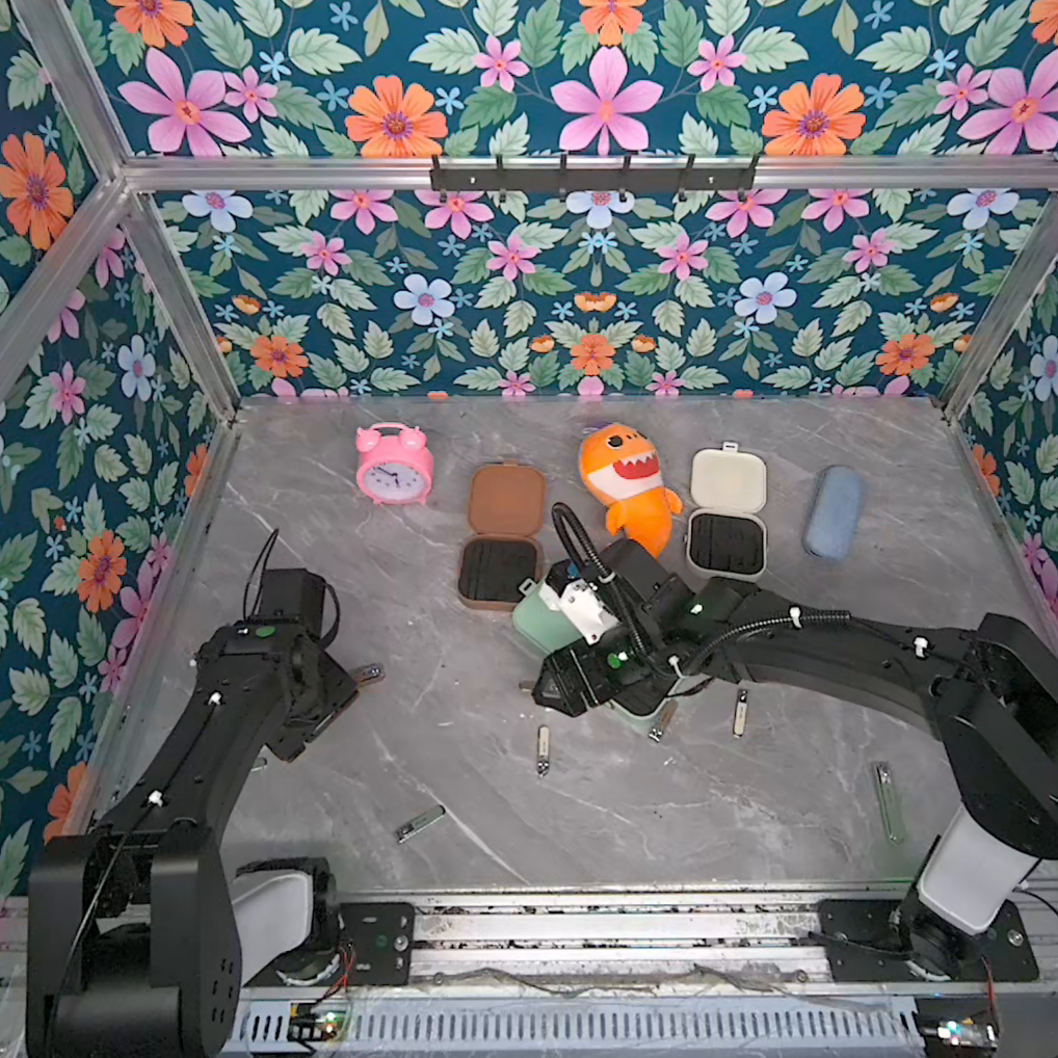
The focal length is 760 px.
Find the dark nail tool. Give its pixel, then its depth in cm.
(426, 817), 83.3 cm
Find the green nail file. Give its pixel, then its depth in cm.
(890, 811), 82.9 cm
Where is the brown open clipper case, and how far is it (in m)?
(500, 555), 1.034 m
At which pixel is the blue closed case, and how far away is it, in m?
(841, 493), 1.092 m
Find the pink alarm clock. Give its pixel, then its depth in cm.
(395, 463), 104.4 cm
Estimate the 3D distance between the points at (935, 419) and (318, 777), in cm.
105.2
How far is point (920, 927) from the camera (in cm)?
66.2
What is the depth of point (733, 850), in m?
0.81
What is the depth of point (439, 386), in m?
1.24
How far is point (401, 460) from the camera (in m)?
1.04
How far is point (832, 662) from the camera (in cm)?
55.7
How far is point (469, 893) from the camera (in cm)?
80.0
